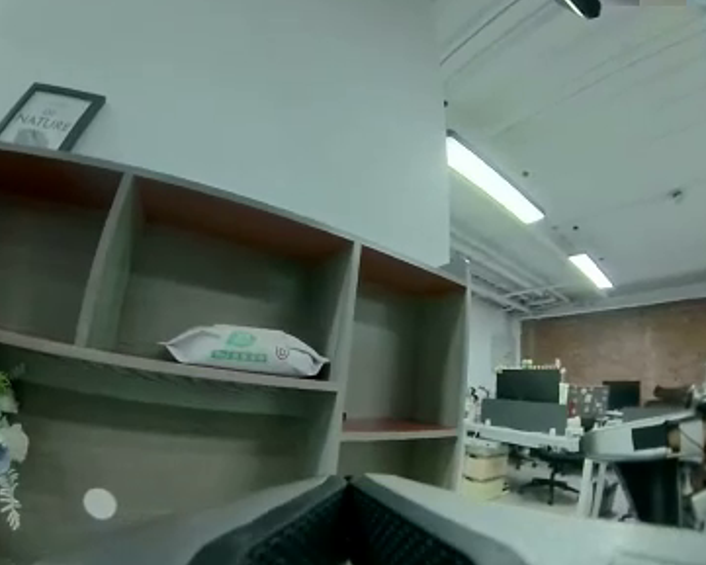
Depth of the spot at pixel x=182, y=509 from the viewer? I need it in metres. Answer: 0.318 m
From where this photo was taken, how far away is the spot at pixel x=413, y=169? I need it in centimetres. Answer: 76.2 cm
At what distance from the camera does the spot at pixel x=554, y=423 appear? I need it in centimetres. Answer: 186.2 cm
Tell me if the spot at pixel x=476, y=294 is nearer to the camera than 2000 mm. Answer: No
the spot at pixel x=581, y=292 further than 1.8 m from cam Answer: Yes
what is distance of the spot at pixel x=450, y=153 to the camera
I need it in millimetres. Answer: 1736 mm
